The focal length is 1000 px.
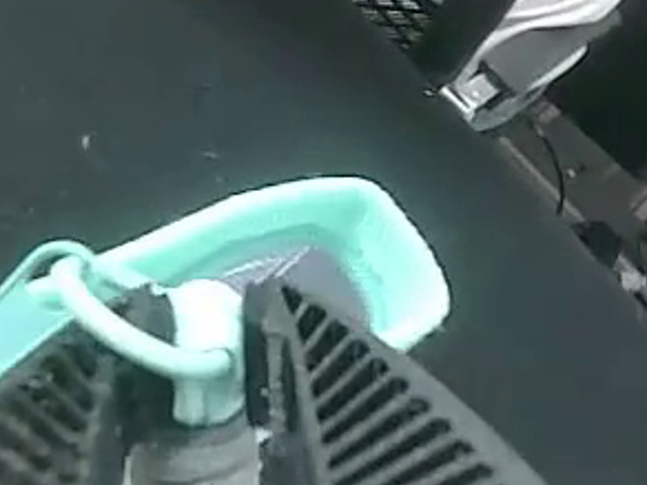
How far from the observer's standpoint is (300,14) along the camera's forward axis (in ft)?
1.681

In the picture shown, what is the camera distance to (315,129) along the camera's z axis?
0.475m

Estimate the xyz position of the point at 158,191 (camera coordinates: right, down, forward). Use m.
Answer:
(-0.069, -0.021, 0.418)

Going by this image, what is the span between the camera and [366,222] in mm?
196

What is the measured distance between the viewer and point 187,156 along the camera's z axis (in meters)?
0.434

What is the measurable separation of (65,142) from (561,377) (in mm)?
241

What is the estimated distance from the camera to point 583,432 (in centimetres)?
44.9

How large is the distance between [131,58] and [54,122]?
5.6cm

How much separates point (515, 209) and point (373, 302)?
12.72 inches

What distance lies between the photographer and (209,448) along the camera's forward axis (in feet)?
0.426

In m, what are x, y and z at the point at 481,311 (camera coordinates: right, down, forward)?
(0.071, 0.031, 0.461)

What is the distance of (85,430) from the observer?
10.3 centimetres

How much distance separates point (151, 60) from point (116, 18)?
0.089 ft

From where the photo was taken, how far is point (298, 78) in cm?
48.8

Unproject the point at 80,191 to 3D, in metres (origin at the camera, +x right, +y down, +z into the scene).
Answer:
(-0.098, -0.020, 0.401)

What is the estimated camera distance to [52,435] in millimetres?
101

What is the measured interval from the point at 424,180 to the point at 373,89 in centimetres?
5.6
